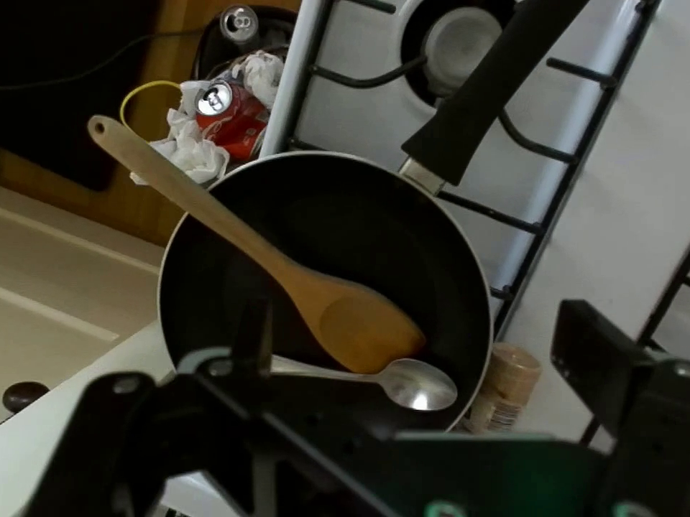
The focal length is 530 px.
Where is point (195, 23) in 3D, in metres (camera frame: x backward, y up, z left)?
(-1.341, 0.608, 0.387)

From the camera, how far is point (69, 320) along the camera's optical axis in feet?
3.348

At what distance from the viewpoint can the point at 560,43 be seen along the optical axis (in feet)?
1.359

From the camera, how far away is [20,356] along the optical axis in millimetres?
867

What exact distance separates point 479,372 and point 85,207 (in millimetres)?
1463

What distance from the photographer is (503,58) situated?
1.027ft

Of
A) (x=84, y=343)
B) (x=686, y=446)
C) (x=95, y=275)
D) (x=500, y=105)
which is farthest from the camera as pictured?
(x=95, y=275)

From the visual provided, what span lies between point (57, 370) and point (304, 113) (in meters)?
0.694

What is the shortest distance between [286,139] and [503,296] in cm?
22.9

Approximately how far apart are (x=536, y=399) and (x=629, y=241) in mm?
155

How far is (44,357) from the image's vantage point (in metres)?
0.884

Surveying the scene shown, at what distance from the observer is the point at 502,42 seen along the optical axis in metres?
0.310

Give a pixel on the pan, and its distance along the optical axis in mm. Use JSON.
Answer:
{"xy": [351, 209], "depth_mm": 422}

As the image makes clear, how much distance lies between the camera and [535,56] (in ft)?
1.015

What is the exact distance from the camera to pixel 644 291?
447 mm

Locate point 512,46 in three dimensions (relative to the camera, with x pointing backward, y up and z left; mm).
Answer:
(-309, 121, -95)

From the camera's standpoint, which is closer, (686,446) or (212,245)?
(686,446)

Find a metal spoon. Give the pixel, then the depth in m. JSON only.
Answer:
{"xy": [418, 385], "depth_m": 0.431}

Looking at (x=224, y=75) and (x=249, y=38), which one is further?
(x=249, y=38)
